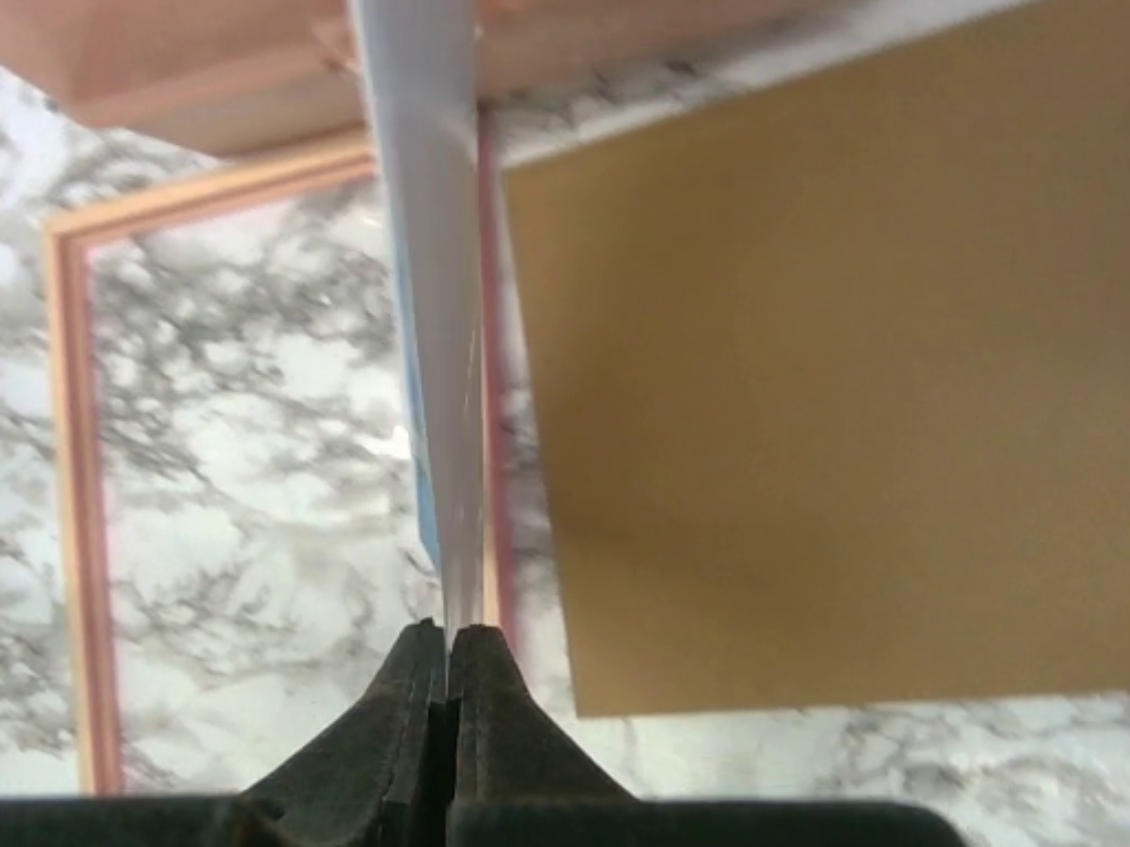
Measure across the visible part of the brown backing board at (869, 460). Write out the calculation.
Real size ≈ 29.9 cm
Edges: (848, 67), (882, 699)
Size in the image = √((882 − 848)² + (699 − 67)²) = 633 px
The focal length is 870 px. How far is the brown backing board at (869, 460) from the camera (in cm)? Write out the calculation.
Distance = focal length × real size ÷ size in the image = 870 × 29.9 ÷ 633 = 41.1 cm
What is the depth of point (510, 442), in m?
0.485
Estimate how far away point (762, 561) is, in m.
0.431
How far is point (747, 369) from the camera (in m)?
0.429
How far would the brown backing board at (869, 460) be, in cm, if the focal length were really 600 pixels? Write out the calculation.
Distance = focal length × real size ÷ size in the image = 600 × 29.9 ÷ 633 = 28.3 cm
